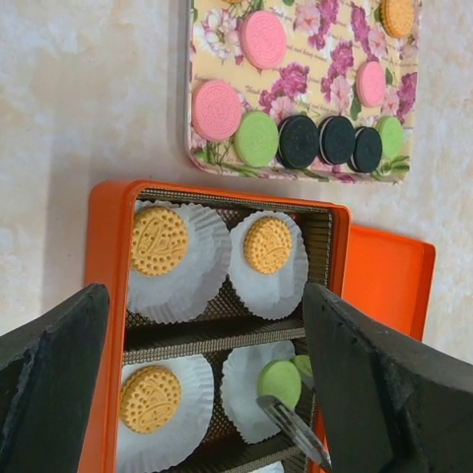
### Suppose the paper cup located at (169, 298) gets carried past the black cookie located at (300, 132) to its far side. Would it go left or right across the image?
Right.

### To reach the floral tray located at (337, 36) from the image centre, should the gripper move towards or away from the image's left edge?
Away from.

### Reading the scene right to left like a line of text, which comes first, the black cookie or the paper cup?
The black cookie.

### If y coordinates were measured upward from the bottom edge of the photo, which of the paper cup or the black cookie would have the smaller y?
The paper cup.

